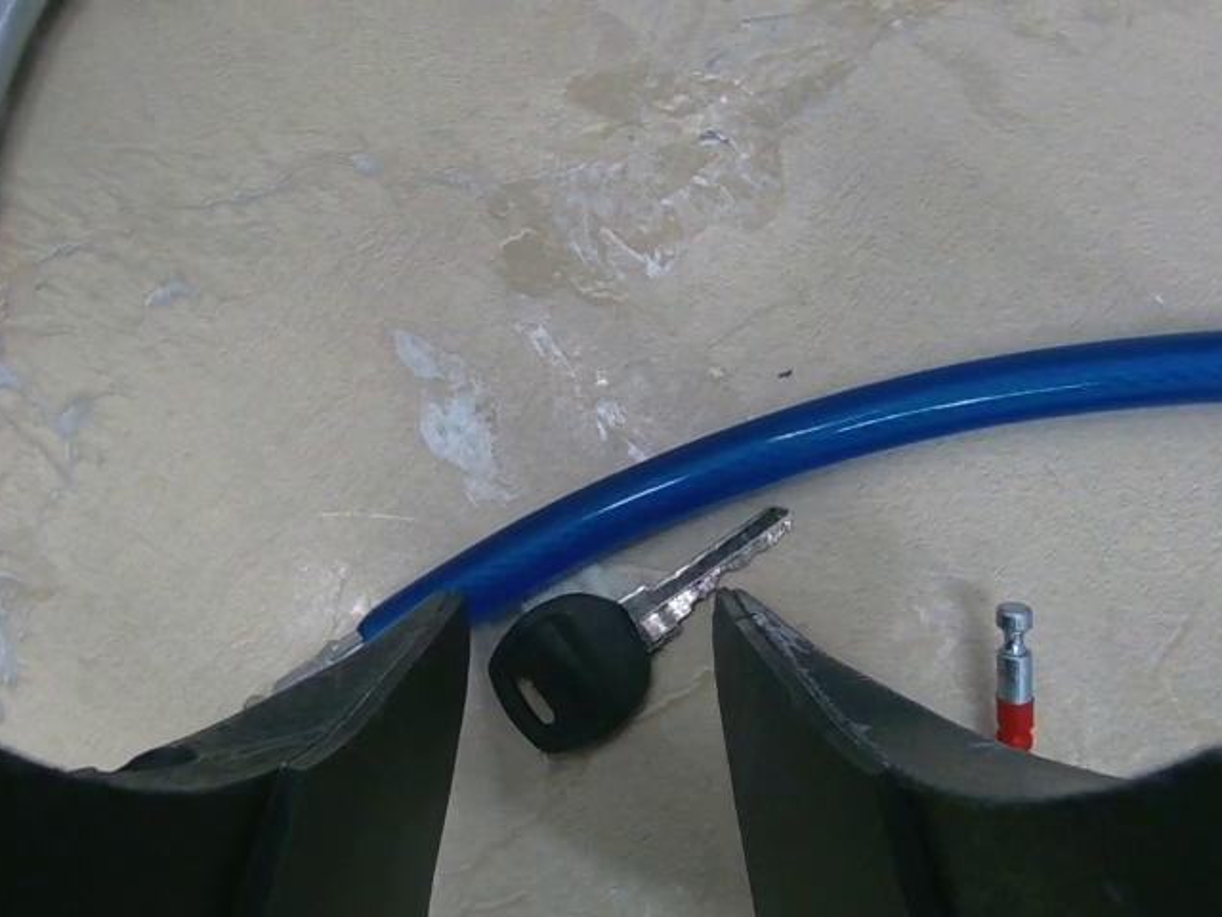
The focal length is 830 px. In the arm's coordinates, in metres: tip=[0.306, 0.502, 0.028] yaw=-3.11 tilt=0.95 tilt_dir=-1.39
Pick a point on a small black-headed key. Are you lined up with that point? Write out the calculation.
Small black-headed key: at (568, 667)
Going straight down, the gripper lands at: (591, 615)
Error right in the picture ≈ -0.005 m
Error up in the picture ≈ -0.010 m
Picture right, in the arm's axes = (cos(yaw), sin(yaw)) = (cos(-3.11), sin(-3.11)) = (-1.000, -0.032)
Picture up, in the arm's axes = (-sin(yaw), cos(yaw)) = (0.032, -1.000)
Move = error right × picture right + error up × picture up = -0.005 × (-1.000, -0.032) + (-0.010) × (0.032, -1.000) = (0.005, 0.010) m
New position = tip + move = (0.306, 0.502) + (0.005, 0.010) = (0.311, 0.512) m
Length of the move = √(0.005² + 0.010²) = 0.011 m
Lined up (within 0.02 m)? 0.011 < 0.02, so yes
